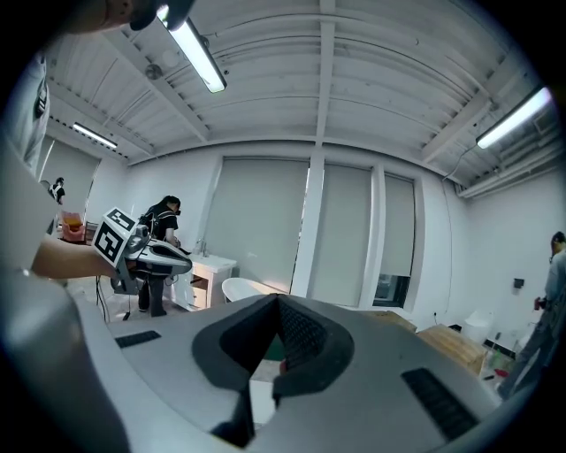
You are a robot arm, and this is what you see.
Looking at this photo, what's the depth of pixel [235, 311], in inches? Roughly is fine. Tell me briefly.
The range from the camera to pixel [235, 311] is 3 inches.
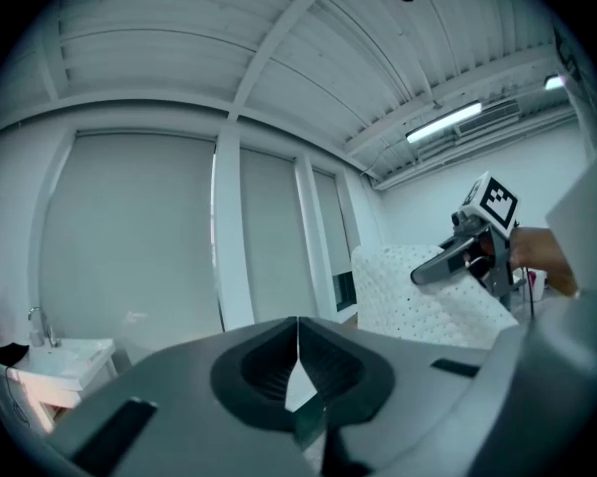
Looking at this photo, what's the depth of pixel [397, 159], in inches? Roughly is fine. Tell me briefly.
The range from the camera to pixel [397, 159] is 98 inches.
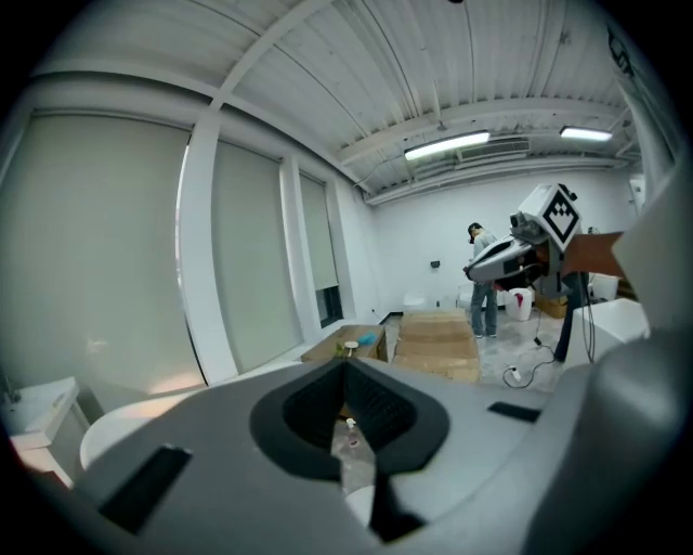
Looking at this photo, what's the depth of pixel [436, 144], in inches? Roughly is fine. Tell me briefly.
The range from the camera to pixel [436, 144] is 61 inches.
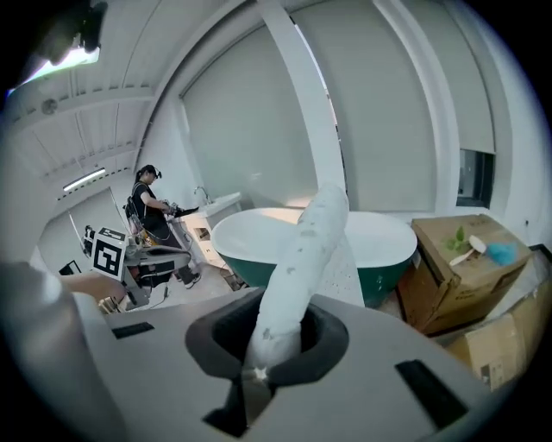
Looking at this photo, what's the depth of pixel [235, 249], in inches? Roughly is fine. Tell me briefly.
The range from the camera to pixel [235, 249] is 33 inches.
